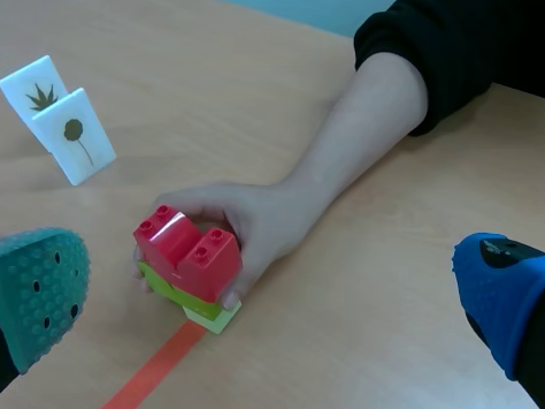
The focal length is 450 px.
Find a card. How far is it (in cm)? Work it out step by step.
Position in the image: (68, 128)
Opposite edges: (51, 152), (99, 123)
Apparent size = √((99 - 51)² + (152 - 123)²) = 56 px
Actual size ≈ 5.6 cm
Distance from the camera = focal length × actual size / apparent size = 450 × 5.6 / 56 = 45.0 cm
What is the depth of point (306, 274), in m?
0.41
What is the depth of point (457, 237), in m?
0.43
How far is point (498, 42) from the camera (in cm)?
50.0
